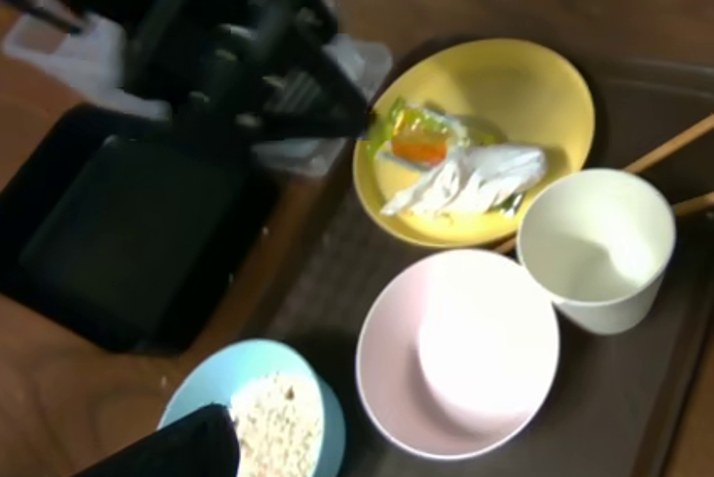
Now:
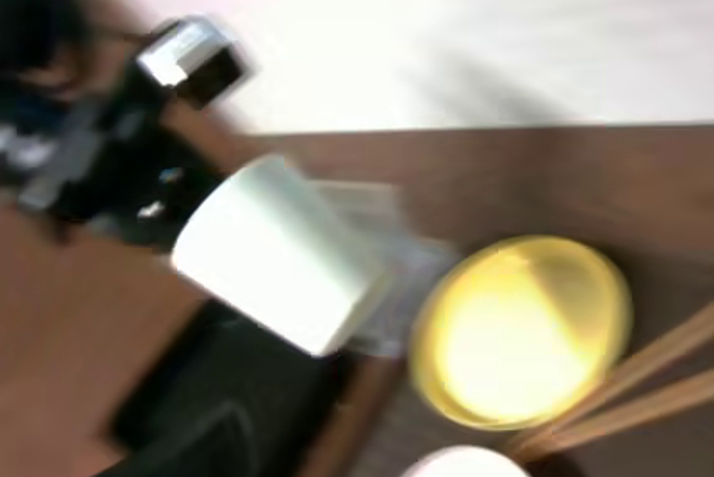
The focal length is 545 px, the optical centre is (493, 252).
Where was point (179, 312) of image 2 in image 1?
[43, 127]
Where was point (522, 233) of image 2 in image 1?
[476, 37]
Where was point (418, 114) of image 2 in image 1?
out of view
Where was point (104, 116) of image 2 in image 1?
out of view
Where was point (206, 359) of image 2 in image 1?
[88, 181]
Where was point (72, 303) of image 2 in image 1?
out of view
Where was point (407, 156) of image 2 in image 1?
out of view
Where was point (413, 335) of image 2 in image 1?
[350, 150]
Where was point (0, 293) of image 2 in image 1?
out of view
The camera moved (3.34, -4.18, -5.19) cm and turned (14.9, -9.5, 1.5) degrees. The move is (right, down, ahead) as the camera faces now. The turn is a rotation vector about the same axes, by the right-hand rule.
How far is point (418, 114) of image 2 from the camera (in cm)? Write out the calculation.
Same point in image 1: out of view, so can't triangulate
Depth by eye: about 75.9 cm
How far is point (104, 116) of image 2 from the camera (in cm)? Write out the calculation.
Same point in image 1: out of view, so can't triangulate
Depth by eye: about 26.4 cm
